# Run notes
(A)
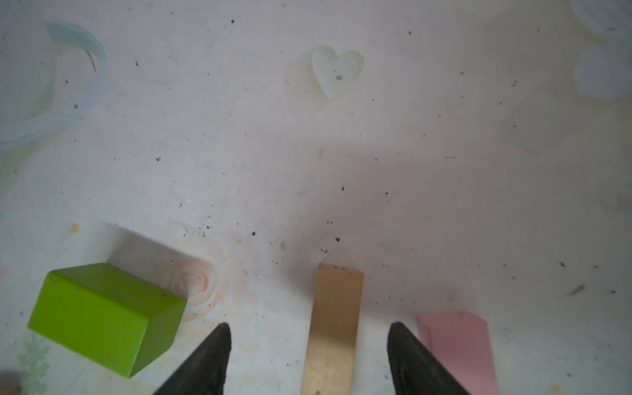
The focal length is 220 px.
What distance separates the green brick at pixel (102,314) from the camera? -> 4.3 in
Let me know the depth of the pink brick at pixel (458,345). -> 4.3 in
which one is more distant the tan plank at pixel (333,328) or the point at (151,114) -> the point at (151,114)
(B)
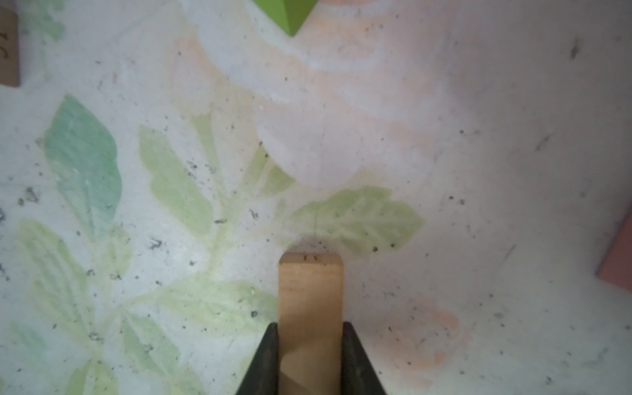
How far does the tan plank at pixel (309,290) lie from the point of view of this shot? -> 3.3 in
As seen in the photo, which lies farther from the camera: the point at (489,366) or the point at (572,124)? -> the point at (489,366)
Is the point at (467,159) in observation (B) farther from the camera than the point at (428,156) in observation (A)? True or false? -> false
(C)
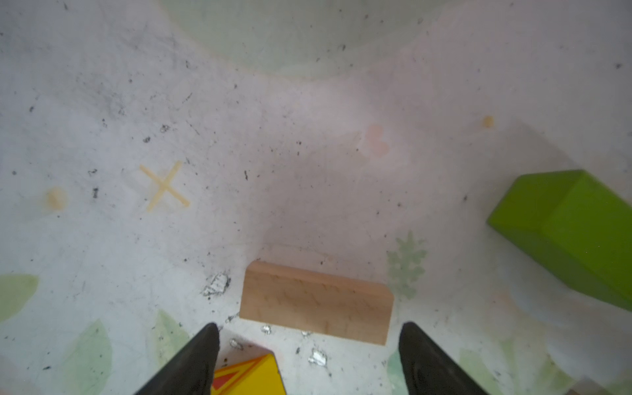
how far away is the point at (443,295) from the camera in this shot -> 4.8 in
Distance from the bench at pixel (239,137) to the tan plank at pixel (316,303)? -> 3.6 in
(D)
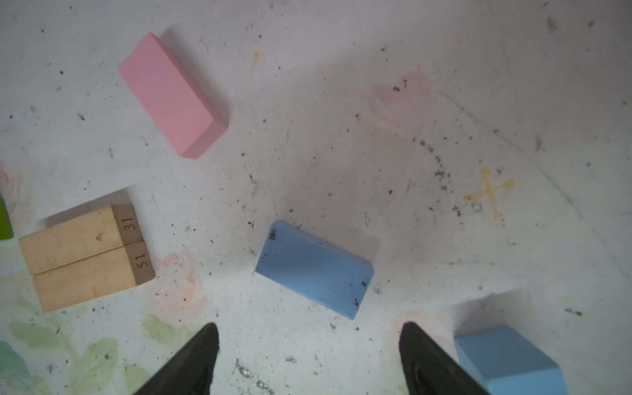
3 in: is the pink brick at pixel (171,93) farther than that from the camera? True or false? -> true
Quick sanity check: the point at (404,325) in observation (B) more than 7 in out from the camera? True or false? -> false
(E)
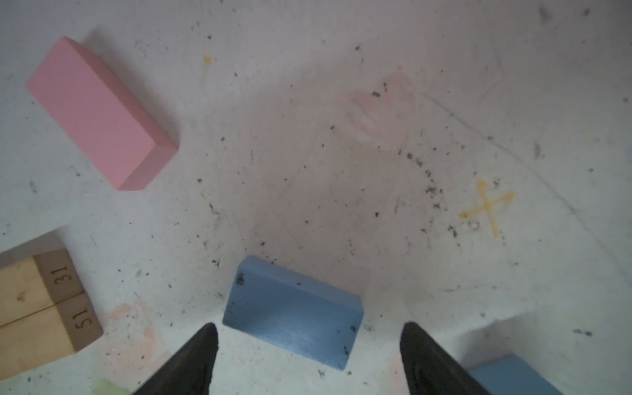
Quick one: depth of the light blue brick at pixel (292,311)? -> 3.9 in
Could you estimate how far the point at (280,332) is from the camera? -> 4.0 in
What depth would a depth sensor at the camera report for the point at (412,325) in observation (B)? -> 4.0 in
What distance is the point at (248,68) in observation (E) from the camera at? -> 4.2 in
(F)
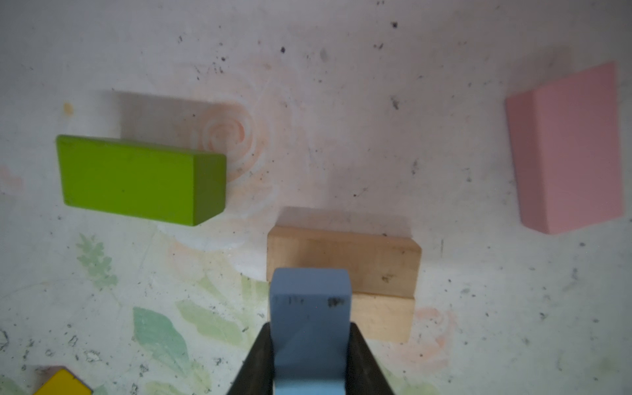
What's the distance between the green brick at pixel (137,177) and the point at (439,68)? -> 5.5 in
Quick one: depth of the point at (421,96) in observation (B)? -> 3.3 in
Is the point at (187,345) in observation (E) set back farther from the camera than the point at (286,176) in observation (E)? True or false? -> false
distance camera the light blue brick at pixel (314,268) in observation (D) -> 4.7 in
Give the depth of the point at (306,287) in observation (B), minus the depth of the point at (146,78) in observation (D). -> -1.7 in
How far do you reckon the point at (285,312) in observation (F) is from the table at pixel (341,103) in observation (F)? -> 3.6 in
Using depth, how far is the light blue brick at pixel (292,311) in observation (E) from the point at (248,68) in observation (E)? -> 4.3 in
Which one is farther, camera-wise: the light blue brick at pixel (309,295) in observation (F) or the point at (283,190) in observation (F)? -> the point at (283,190) in observation (F)
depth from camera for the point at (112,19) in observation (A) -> 6.2 in
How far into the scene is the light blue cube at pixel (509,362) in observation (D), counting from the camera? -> 4.1 in
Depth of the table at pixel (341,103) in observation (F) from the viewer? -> 4.2 in
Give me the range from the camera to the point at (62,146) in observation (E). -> 4.6 in
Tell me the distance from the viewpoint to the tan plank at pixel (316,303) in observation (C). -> 4.4 in
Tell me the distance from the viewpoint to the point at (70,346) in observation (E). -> 4.3 in
